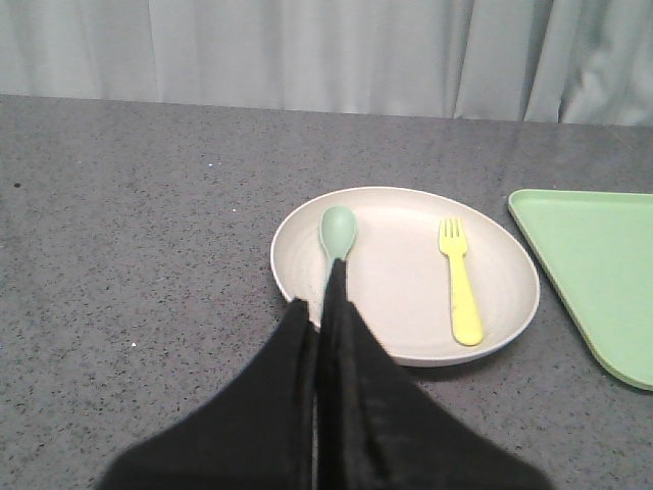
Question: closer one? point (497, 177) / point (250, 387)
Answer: Point (250, 387).

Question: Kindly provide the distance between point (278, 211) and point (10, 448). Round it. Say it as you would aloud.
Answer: Thirty centimetres.

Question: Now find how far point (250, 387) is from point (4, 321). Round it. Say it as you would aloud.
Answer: Thirty-eight centimetres.

